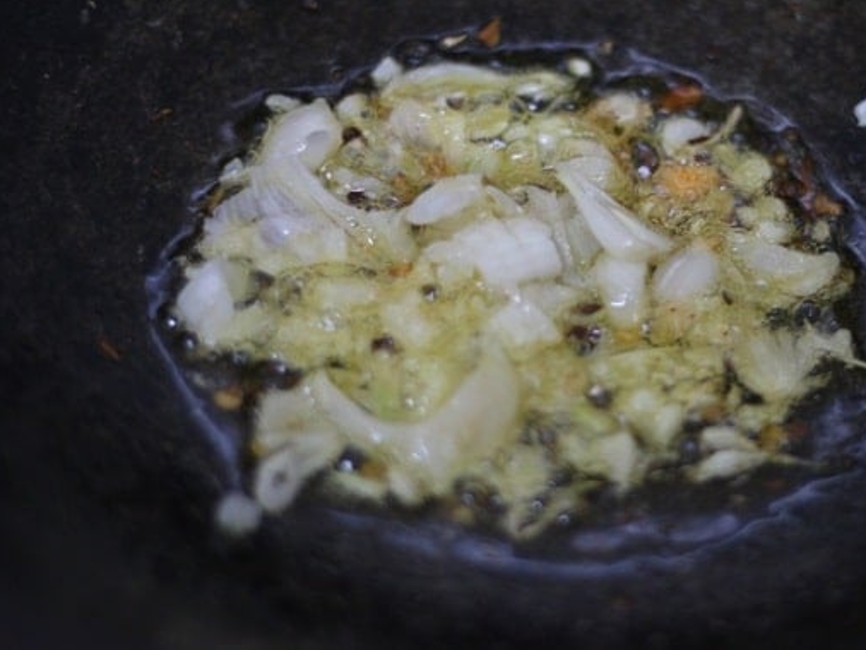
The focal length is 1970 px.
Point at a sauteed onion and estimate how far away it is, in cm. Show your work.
Location: (510, 295)
Edges: (182, 284), (834, 300)
Size in the image = √((834 − 182)² + (300 − 284)²) = 652 px
Physical size ≈ 11.0 cm
Distance = focal length × physical size / size in the image = 1970 × 11.0 / 652 = 33.2 cm
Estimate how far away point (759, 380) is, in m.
0.329
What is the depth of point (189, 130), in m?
0.350
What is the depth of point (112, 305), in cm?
32.7
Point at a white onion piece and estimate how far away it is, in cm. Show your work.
Location: (428, 435)
Edges: (257, 431), (517, 414)
Size in the image = √((517 − 257)² + (431 − 414)²) = 261 px
Physical size ≈ 4.2 cm
Distance = focal length × physical size / size in the image = 1970 × 4.2 / 261 = 31.7 cm
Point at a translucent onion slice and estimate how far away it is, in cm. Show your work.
Location: (611, 219)
Edges: (557, 170), (656, 255)
Size in the image = √((656 − 557)² + (255 − 170)²) = 130 px
Physical size ≈ 2.2 cm
Distance = focal length × physical size / size in the image = 1970 × 2.2 / 130 = 33.3 cm
